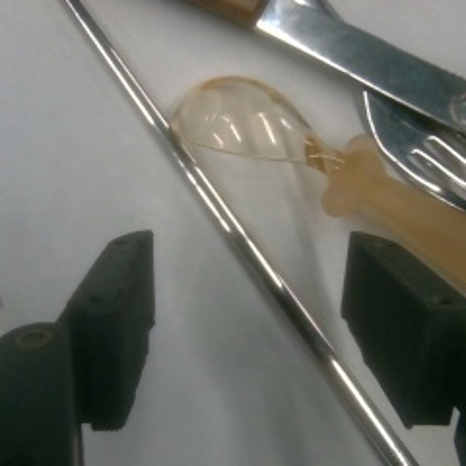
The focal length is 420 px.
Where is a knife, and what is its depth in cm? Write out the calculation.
Position in the image: (400, 76)
Edge pixels: (391, 98), (412, 54)
Apparent size = sqrt((412 - 391)**2 + (98 - 54)**2) = 49 px
Physical size ~ 1.4 cm
Distance from the camera = focal length * physical size / apparent size = 420 * 1.4 / 49 = 12.0 cm
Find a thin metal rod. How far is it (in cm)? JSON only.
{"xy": [387, 441], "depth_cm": 12.1}
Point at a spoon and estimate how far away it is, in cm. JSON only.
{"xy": [235, 119], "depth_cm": 11.9}
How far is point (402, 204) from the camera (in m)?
0.112
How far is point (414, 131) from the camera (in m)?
0.123
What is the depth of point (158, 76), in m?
0.127
